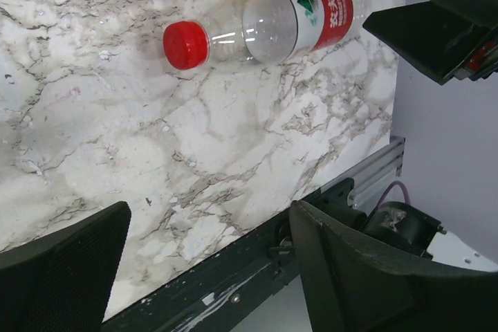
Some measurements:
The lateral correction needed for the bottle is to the right.
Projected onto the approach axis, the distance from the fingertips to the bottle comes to 6.0 inches.
